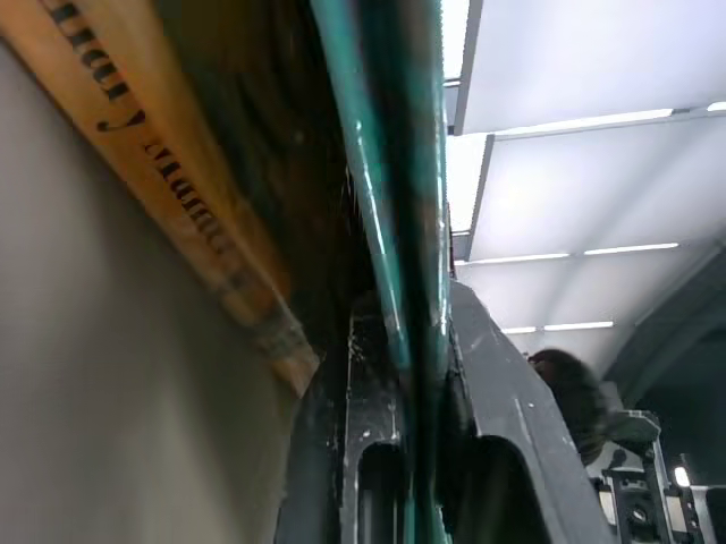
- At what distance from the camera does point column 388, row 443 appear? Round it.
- 6 centimetres
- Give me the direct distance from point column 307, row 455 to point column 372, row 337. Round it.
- 2 centimetres
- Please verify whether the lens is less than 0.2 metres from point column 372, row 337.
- yes
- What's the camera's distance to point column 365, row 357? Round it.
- 7 centimetres
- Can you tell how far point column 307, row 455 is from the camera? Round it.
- 6 centimetres
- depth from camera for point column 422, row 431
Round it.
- 7 centimetres
